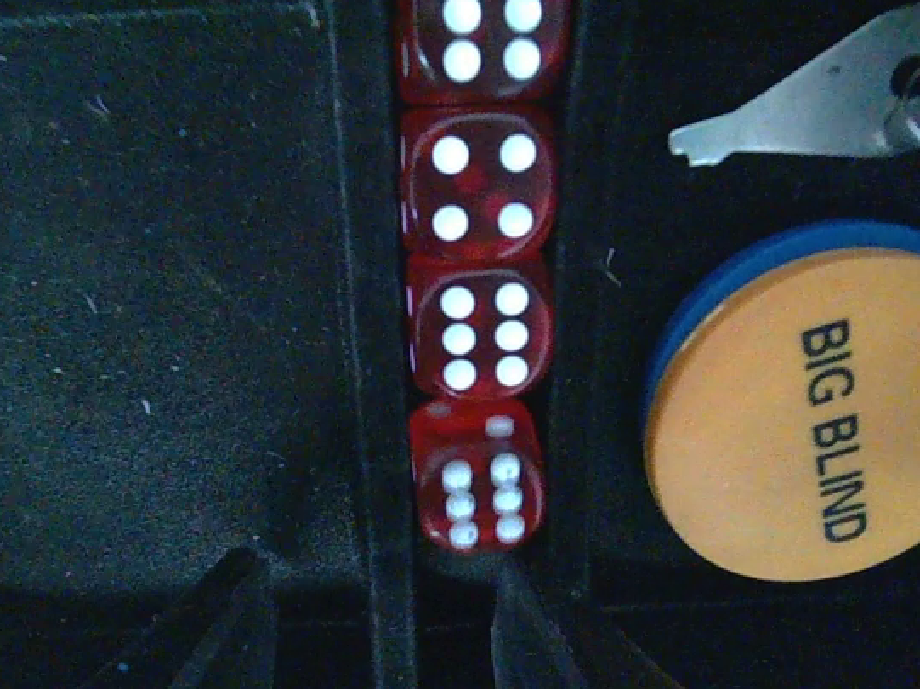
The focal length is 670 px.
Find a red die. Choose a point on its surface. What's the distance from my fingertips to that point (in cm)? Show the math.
Where the fingertips would meet: pixel (384, 580), depth ≈ 9.5 cm
Red die: pixel (475, 451), depth ≈ 8.0 cm
Ahead = object depth - fingertip depth = 8.0 - 9.5 = -1.5 cm
Right of the fingertips ≈ 1.1 cm
Down from the fingertips ≈ -2.1 cm
Straight-line distance = sqrt(ahead^2 + right^2 + down^2) = sqrt((-1.5)^2 + 1.1^2 + (-2.1)^2) = 2.8 cm
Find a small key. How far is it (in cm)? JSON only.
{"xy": [835, 108], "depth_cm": 8.0}
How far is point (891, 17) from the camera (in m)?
0.077
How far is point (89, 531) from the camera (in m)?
0.103
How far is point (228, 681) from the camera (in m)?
0.073
